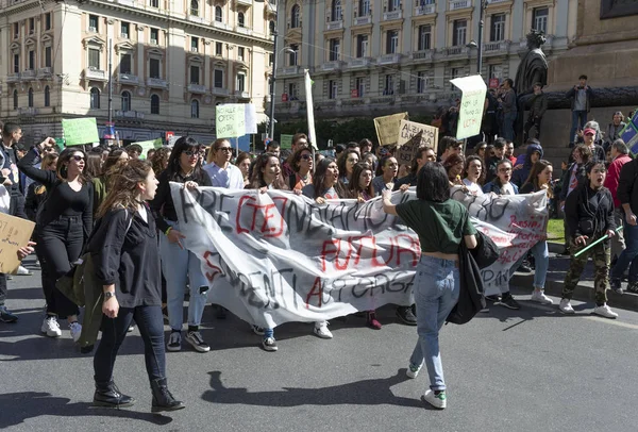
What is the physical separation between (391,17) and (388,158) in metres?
53.5

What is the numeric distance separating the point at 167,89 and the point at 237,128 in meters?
60.8

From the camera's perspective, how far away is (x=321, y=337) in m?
5.97

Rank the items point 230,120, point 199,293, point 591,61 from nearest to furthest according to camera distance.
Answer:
point 199,293 → point 230,120 → point 591,61

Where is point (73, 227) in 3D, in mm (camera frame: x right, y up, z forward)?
(-2188, -100, 5750)

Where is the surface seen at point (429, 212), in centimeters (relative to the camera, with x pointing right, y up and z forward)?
(73, 2, 430)

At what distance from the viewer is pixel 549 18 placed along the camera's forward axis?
48562 mm

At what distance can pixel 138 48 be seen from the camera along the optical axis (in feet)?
216

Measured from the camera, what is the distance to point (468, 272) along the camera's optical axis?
437cm

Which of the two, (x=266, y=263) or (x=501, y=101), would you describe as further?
(x=501, y=101)

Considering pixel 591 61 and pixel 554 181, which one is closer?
pixel 554 181

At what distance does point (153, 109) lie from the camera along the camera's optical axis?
6856cm

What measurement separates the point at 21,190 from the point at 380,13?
172 ft

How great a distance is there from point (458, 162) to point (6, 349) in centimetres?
464

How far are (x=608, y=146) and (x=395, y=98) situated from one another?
4555 centimetres

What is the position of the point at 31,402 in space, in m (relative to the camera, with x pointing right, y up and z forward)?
(-1.92, -1.24, 4.29)

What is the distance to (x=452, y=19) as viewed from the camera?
5381 centimetres

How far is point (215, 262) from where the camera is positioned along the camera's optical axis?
559 centimetres

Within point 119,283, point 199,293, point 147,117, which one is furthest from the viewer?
point 147,117

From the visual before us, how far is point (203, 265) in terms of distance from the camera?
558 cm

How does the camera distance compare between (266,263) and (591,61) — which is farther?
(591,61)

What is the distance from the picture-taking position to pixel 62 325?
250 inches

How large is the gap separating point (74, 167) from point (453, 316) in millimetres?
3500
